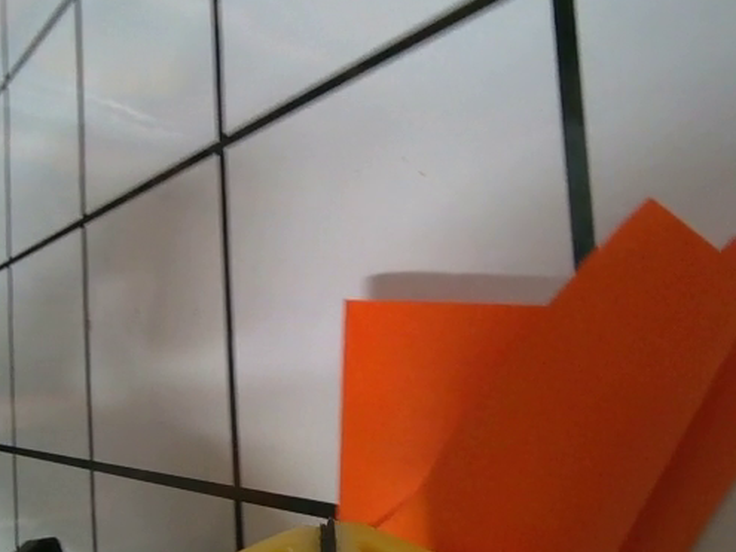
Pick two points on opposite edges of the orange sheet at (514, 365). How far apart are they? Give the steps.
True size ≈ 6.5 cm
Endpoints: (392, 302), (732, 478)
Size in pixels = sqrt((732 - 392)^2 + (478 - 302)^2) = 383 px
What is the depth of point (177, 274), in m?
0.188
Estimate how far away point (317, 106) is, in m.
0.141
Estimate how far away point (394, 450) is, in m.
0.120
